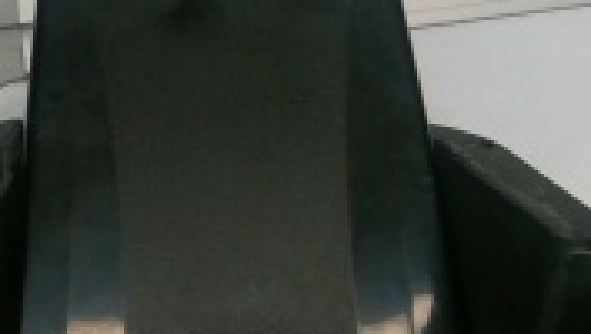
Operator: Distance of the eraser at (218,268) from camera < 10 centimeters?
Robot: Yes
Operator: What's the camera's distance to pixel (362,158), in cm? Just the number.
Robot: 9.2
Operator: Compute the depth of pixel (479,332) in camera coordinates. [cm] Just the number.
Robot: 8.6
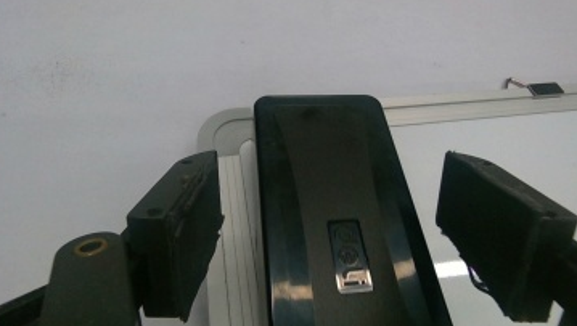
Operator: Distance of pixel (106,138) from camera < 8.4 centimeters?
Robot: No
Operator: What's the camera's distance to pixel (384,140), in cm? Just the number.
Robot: 10.9
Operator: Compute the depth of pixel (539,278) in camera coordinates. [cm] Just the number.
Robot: 6.5
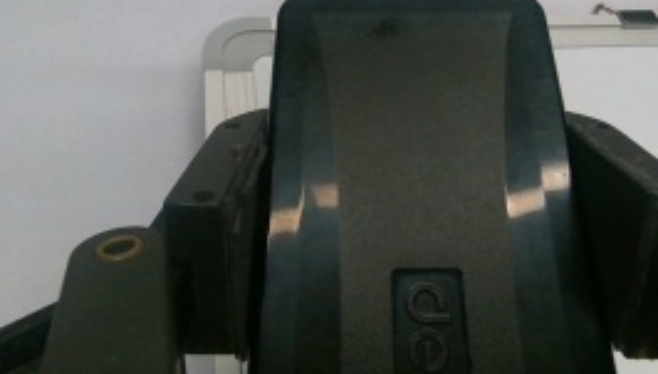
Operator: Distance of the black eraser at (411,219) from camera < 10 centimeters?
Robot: Yes
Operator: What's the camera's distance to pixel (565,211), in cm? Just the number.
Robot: 8.3
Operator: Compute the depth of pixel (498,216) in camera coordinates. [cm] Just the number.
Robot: 8.2
